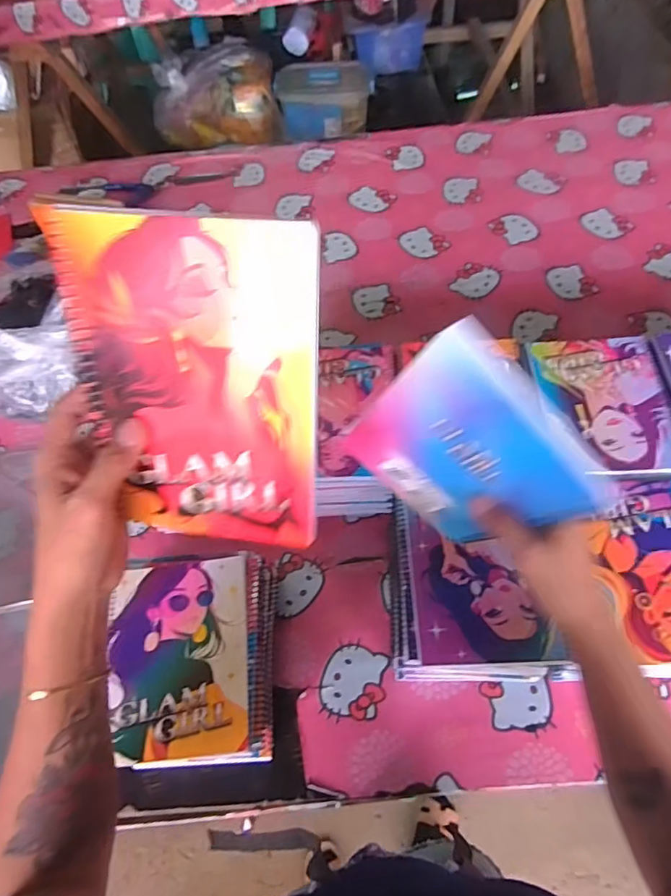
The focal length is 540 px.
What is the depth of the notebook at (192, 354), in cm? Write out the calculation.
Edges: (175, 212), (175, 534)
Physical size ≈ 19.5 cm
Apparent size = 534 - 212 = 322 px
Distance = focal length × physical size / apparent size = 540 × 19.5 / 322 = 32.7 cm
